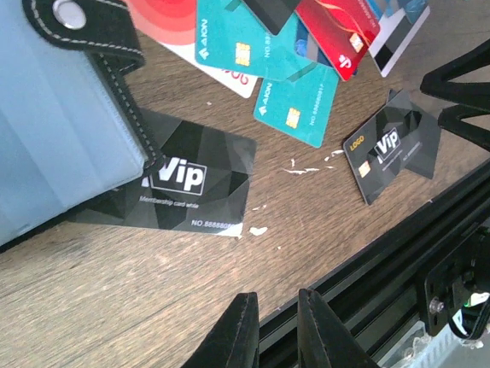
1. From the camera's viewpoint, should the black Vip card located at x=198, y=193 be moved left or right to close the sideways gap to the teal card located at x=294, y=106? Format: JSON
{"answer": "right"}
2. Compared with the black Vip card located at x=198, y=193, which side edge of the frame is the red card located at x=335, y=12 closer to, left or right? Format: JSON
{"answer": "right"}
3. A scanner reads this picture one horizontal line at a time, beginning with the bottom line. Which of the teal card located at x=294, y=106 or the red card located at x=335, y=12 does it reach first? Format: JSON
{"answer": "the teal card"}
